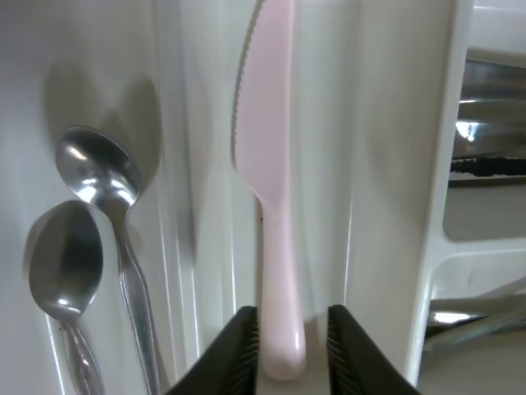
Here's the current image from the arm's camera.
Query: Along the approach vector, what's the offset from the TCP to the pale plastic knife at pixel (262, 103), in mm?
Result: 76 mm
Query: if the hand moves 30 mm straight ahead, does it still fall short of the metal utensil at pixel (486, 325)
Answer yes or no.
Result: yes
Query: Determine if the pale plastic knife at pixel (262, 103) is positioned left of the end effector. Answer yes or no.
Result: yes
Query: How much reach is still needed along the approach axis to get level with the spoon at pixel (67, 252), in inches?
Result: 1.8 in
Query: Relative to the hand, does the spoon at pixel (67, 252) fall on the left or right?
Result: left
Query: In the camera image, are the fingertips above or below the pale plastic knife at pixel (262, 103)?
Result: below
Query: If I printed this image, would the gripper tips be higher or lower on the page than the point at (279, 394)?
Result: higher
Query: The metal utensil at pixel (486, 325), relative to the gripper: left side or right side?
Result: right
